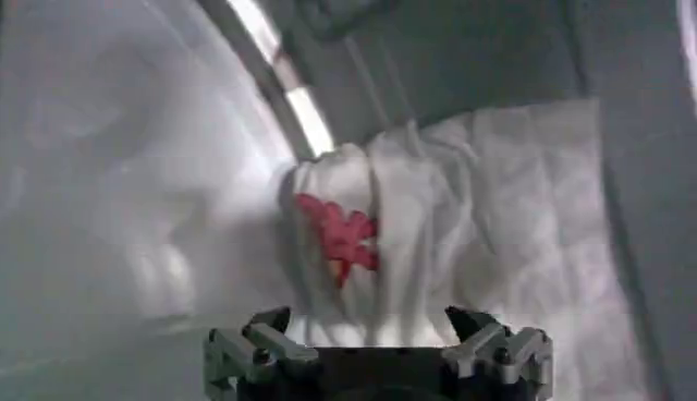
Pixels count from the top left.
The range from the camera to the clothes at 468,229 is 0.271 m.
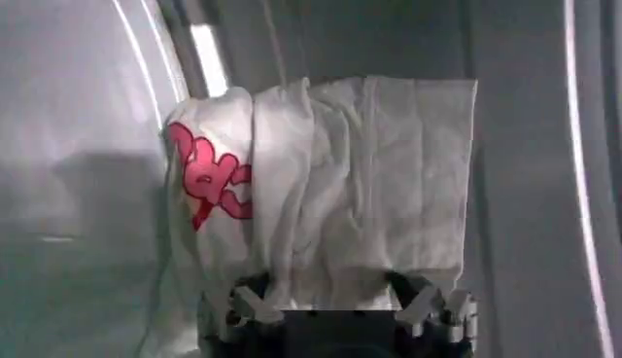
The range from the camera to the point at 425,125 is 0.220 m.
